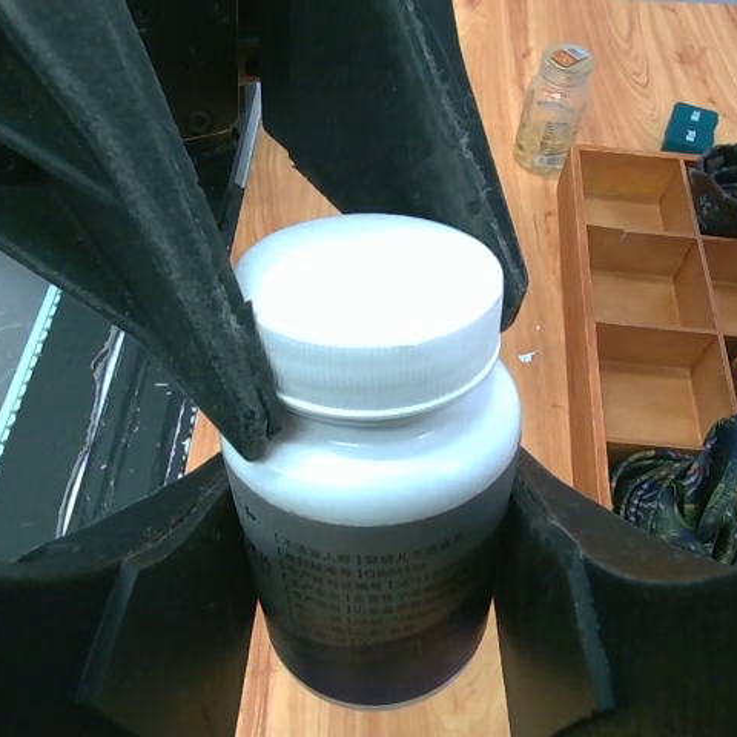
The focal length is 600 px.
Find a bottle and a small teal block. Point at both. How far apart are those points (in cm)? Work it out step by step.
Bottle: at (373, 502), depth ≈ 8.2 cm
Small teal block: at (691, 129), depth ≈ 52.5 cm
Gap in the image plane ≈ 34.4 cm
Depth gap = 52.5 − 8.2 = 44.3 cm
Straight-line distance = √(gap in the image plane² + depth gap²) = √(34.4² + 44.3²) = 56.1 cm
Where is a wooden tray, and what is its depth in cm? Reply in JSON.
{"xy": [664, 300], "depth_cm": 45.5}
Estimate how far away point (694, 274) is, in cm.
42.7
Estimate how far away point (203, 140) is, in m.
0.133
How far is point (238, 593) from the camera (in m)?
0.111
